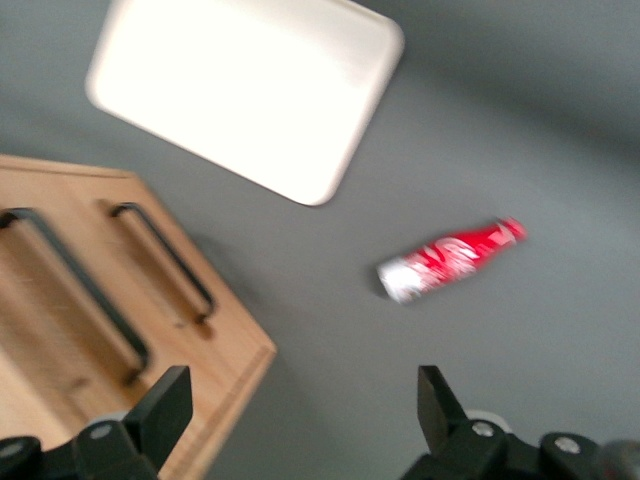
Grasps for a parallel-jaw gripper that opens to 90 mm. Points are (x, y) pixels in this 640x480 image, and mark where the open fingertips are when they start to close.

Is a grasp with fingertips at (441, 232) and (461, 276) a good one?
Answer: Yes

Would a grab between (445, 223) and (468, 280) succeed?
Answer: Yes

